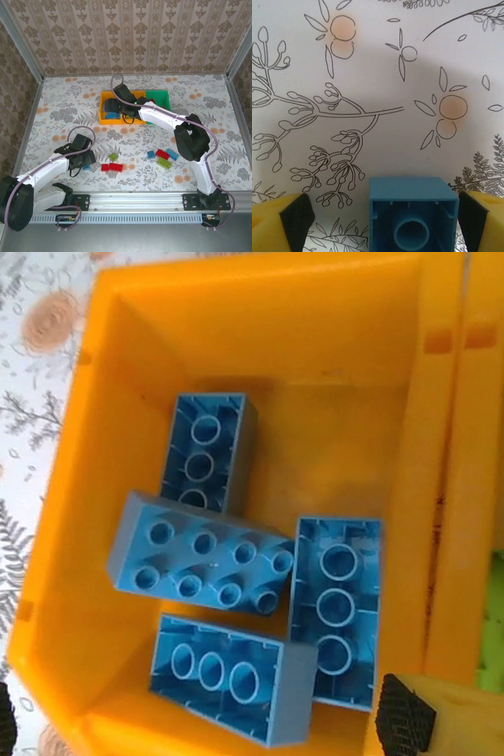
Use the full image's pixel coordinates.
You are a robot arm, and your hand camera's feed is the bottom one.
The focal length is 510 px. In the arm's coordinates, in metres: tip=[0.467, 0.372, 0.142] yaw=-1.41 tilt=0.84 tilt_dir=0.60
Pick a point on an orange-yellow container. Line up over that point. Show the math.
Orange-yellow container: at (62, 520)
Spot straight below the gripper: (299, 686)
Gap right in the image ≈ -0.065 m
Gap up in the image ≈ 0.053 m
Image right, in the arm's axes = (cos(yaw), sin(yaw)) = (cos(-1.41), sin(-1.41)) = (0.160, -0.987)
Image up, in the arm's axes = (-sin(yaw), cos(yaw)) = (0.987, 0.160)
Move = gap right × image right + gap up × image up = -0.065 × (0.160, -0.987) + 0.053 × (0.987, 0.160) = (0.042, 0.073) m
New position = tip + move = (0.467, 0.372) + (0.042, 0.073) = (0.509, 0.445) m
Distance to move = √(0.042² + 0.073²) = 0.084 m
Lined up already (within 0.02 m)? 0.084 ≥ 0.02, so no
